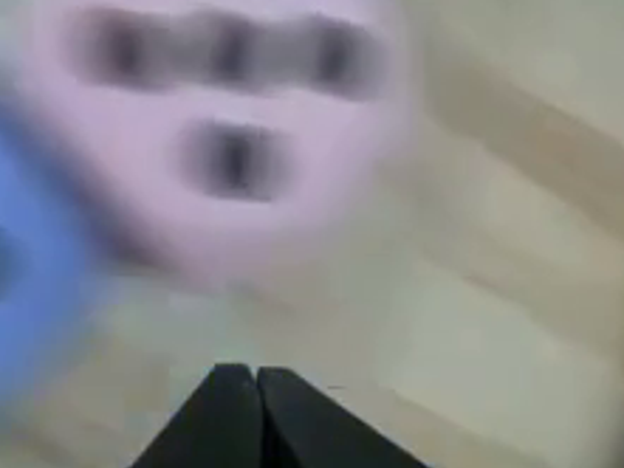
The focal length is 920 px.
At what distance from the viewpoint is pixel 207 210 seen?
0.626 feet

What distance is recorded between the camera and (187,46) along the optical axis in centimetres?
18.9

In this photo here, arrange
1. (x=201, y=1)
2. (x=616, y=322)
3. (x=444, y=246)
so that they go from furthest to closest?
(x=616, y=322), (x=444, y=246), (x=201, y=1)

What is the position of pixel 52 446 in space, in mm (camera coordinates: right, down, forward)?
(-76, 62, 258)

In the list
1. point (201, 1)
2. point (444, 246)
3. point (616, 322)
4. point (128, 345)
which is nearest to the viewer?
point (201, 1)

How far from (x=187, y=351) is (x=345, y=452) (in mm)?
198

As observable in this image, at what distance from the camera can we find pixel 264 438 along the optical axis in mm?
85

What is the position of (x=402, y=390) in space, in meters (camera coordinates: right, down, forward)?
(0.028, 0.051, 0.304)

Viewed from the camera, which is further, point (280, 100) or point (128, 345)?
point (128, 345)

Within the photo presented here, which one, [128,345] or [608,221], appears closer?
[128,345]

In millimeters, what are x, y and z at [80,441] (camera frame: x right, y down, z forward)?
(-68, 61, 261)

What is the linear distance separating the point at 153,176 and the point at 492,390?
17.3 centimetres

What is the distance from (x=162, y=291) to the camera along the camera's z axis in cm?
27.2

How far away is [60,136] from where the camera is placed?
0.591 feet

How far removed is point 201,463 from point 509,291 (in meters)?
0.26

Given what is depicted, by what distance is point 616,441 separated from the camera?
0.34 m

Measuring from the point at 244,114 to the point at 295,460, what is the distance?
12.2 centimetres

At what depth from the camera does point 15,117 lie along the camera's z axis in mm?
179

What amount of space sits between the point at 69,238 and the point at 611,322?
0.717 ft

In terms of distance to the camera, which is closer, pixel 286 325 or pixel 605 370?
pixel 286 325

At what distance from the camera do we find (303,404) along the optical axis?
0.310 ft

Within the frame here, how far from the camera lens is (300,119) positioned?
199mm

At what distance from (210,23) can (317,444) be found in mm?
126
